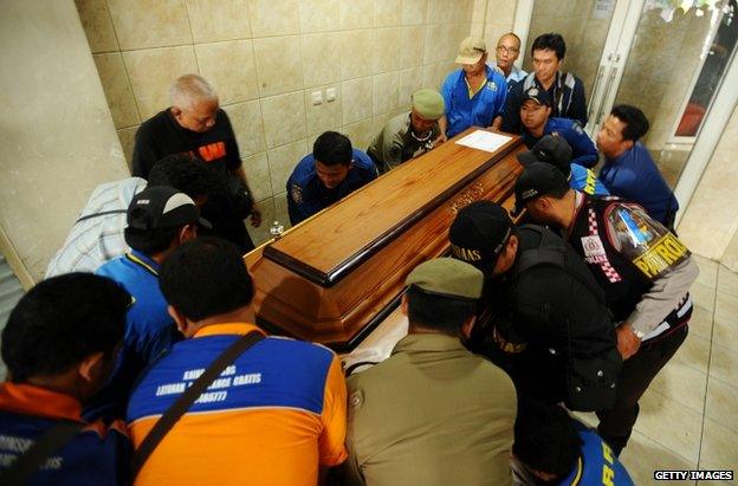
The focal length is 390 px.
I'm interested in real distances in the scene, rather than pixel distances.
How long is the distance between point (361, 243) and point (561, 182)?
0.88 meters

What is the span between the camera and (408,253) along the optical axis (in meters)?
1.73

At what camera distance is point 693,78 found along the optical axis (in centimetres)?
367

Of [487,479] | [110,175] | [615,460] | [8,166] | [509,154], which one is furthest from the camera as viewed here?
[509,154]

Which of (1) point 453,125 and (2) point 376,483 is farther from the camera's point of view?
(1) point 453,125

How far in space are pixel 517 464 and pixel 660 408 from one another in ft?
5.19

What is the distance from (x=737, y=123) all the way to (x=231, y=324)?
4.35m

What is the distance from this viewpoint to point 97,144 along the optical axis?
2.06 metres

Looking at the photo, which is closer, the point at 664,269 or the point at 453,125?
the point at 664,269

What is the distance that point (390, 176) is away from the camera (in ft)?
7.38

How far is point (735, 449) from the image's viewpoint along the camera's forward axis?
7.29 ft

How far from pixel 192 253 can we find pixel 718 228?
4627mm

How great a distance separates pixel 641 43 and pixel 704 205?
5.49 feet

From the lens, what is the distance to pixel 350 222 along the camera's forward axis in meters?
1.77

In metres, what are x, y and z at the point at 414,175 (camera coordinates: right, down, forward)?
(0.26, -0.38, 2.23)

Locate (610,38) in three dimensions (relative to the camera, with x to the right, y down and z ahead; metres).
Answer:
(2.40, -2.03, 3.90)

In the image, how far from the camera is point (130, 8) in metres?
2.18

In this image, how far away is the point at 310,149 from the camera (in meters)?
3.52

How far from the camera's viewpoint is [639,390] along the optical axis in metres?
1.92

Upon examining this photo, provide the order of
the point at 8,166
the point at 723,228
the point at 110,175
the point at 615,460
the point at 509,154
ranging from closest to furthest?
the point at 615,460 < the point at 8,166 < the point at 110,175 < the point at 509,154 < the point at 723,228

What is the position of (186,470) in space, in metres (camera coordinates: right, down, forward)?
(-0.38, 0.47, 0.81)

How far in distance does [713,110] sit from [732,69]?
13.2 inches

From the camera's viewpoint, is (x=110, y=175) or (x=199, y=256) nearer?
(x=199, y=256)
